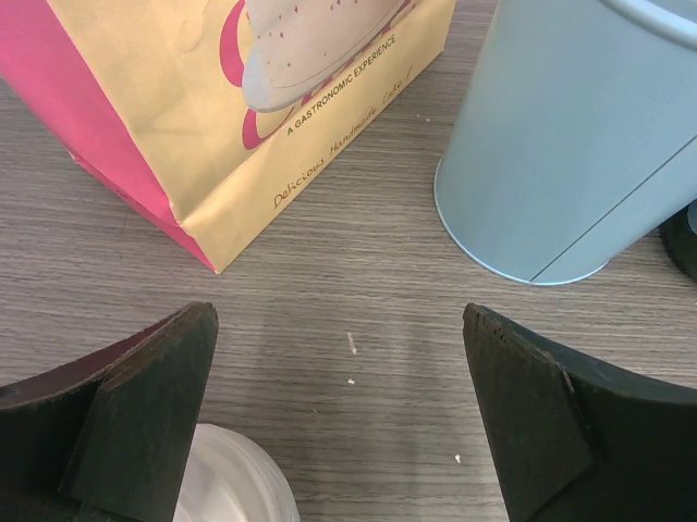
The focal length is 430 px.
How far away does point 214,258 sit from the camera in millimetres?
198

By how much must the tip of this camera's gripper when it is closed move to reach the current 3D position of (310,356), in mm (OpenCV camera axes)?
(-14, 25, 48)

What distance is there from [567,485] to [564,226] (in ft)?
0.374

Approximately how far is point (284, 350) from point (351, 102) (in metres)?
0.128

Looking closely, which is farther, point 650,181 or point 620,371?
point 650,181

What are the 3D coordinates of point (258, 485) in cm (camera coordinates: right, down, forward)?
(-3.0, 7.3, 13.9)

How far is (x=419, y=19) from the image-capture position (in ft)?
0.736

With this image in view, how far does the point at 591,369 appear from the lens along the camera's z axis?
0.090 m

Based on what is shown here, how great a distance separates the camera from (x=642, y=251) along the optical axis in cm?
22.6

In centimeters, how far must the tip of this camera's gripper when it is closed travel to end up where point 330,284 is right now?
6.4

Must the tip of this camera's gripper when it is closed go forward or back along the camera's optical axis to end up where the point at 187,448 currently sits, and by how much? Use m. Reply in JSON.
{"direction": "back", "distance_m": 0.026}

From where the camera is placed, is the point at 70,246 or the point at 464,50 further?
the point at 464,50

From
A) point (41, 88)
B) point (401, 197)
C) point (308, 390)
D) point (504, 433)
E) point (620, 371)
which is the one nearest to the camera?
point (620, 371)

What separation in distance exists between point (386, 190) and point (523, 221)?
8.4 centimetres

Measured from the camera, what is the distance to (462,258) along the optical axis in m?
0.221

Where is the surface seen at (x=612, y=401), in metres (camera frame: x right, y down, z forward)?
(0.043, 0.023, 0.070)

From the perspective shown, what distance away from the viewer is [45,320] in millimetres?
201

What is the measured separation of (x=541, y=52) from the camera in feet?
0.389

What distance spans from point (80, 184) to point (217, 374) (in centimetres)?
13.5

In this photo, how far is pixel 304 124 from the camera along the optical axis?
7.64 inches

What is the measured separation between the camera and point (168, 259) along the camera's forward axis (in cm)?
21.6

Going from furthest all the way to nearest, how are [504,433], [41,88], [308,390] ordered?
[308,390] > [41,88] > [504,433]

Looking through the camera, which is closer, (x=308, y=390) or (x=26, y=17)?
(x=26, y=17)

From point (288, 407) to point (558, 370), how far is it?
12.8 centimetres

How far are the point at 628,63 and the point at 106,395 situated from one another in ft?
0.460

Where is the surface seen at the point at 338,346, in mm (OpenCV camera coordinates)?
(-5, 39, 200)

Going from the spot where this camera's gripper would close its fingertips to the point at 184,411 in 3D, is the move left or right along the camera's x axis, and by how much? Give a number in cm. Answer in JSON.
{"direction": "left", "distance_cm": 4.3}
